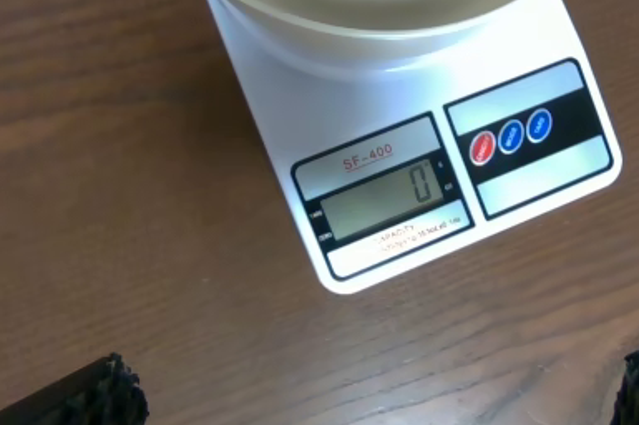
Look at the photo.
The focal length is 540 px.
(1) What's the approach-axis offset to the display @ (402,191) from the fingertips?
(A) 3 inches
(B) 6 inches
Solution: B
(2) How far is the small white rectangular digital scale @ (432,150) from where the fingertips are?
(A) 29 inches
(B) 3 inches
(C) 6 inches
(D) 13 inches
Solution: C
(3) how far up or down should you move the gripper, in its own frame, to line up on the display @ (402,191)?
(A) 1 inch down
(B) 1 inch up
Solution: A
